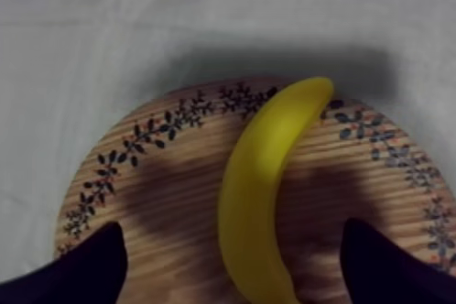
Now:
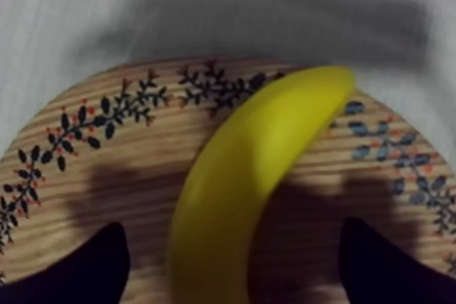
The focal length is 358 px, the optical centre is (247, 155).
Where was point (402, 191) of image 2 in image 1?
[378, 158]
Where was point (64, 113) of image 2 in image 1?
[136, 124]
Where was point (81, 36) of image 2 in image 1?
[144, 71]
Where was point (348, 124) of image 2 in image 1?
[334, 115]
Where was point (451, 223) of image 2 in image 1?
[420, 179]
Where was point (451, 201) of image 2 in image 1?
[416, 162]
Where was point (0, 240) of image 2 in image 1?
[78, 228]
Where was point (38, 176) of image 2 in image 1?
[115, 173]
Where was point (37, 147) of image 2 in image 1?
[114, 151]
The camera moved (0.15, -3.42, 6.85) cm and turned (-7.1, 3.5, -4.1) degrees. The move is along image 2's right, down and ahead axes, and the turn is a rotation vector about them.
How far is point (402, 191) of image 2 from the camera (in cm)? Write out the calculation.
In image 1: (378, 158)
Lens distortion: too large to triangulate
Estimated depth ~ 14.1 cm
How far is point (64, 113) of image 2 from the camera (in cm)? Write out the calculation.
In image 1: (136, 124)
Lens distortion: too large to triangulate
Estimated depth ~ 15.3 cm
